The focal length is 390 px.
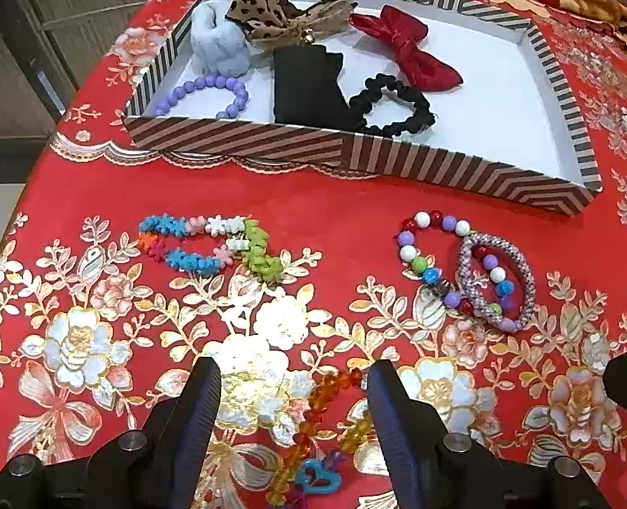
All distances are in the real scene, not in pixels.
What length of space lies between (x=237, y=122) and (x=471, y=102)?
0.627 ft

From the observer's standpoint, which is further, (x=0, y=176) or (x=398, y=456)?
(x=0, y=176)

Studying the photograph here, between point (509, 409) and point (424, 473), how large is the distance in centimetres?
15.0

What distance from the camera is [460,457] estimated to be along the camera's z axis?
0.07 m

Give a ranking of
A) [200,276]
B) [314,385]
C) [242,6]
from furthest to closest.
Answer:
[242,6] → [200,276] → [314,385]

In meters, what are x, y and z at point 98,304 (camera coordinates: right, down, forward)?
(-0.129, 0.029, 0.205)

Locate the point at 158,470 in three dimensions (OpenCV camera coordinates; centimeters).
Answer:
(-3.3, 4.6, 6.9)

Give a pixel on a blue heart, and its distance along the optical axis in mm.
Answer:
(306, 475), 168 mm

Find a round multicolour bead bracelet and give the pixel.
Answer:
(429, 259)

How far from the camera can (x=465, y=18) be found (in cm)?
32.3

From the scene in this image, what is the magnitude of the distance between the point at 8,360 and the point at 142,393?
0.10 m

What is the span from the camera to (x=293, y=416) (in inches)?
7.25

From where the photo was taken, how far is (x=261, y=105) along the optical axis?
0.27 meters

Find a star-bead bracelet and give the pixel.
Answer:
[208, 247]

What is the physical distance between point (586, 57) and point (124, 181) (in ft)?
1.74

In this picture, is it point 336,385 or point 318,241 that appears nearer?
point 336,385

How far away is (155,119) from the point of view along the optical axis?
219mm

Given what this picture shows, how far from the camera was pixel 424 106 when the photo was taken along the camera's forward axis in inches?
10.22

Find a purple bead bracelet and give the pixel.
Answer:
(207, 91)

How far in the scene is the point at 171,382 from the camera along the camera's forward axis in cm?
18.9

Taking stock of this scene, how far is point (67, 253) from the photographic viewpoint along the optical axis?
0.715 feet

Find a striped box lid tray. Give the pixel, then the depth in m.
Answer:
(233,140), 0.232 m

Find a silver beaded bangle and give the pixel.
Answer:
[500,279]
